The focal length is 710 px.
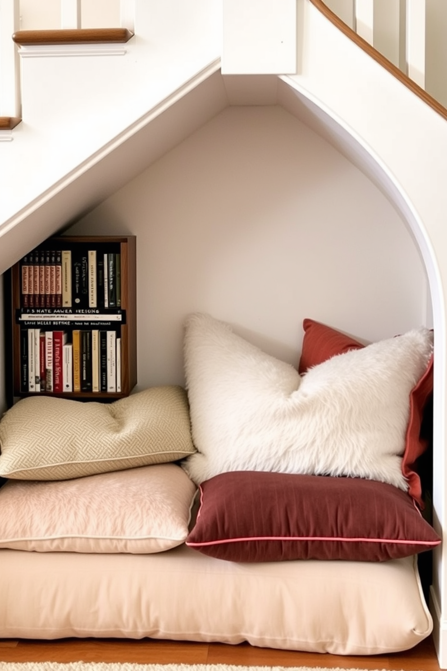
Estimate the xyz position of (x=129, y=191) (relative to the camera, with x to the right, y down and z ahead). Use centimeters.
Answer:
(-35, -54, 267)

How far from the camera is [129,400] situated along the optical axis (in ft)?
8.11

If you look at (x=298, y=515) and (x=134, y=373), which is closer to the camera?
(x=298, y=515)

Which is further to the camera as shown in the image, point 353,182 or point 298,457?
point 353,182

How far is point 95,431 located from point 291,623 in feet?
2.64

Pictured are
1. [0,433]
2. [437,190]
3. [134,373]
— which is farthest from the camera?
[134,373]

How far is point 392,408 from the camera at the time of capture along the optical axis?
2166 millimetres

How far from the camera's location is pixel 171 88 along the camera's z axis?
190 centimetres

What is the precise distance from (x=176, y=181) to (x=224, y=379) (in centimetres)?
80

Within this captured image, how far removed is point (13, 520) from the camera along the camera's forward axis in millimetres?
2018

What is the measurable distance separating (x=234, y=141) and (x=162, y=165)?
0.28 m

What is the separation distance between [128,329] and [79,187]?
59 cm

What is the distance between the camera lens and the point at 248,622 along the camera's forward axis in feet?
6.35

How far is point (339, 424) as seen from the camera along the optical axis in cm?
215

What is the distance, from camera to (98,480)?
7.09 feet

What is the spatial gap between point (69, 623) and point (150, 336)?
1104 millimetres

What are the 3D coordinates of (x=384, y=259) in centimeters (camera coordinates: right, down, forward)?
(59, -28, 263)

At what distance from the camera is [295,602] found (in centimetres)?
192

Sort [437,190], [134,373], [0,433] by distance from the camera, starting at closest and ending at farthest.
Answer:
[437,190]
[0,433]
[134,373]

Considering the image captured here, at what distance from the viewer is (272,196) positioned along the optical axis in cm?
264

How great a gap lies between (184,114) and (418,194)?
2.59 ft

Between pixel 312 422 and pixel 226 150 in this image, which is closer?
pixel 312 422

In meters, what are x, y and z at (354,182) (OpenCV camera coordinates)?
(0.48, -0.56, 2.62)
